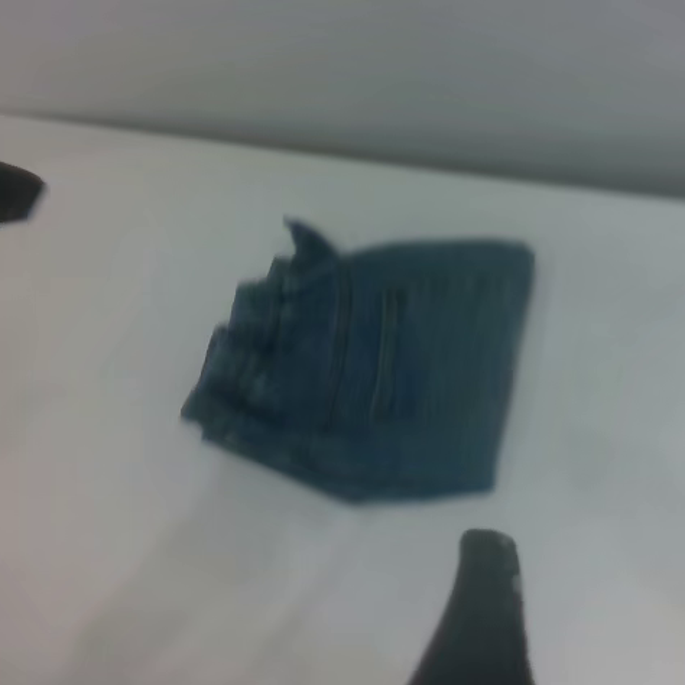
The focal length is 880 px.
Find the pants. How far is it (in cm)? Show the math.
Position in the image: (370, 370)
Opposite edges: (329, 493), (376, 247)
Size in the image = sqrt((376 - 329)^2 + (493 - 247)^2) = 250 px
Actual size ≈ 22.6 cm
Distance from the camera = focal length * actual size / size in the image = 880 * 22.6 / 250 = 79.6 cm
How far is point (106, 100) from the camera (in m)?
0.983
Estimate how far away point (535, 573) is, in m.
0.110
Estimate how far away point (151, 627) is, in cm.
70.1
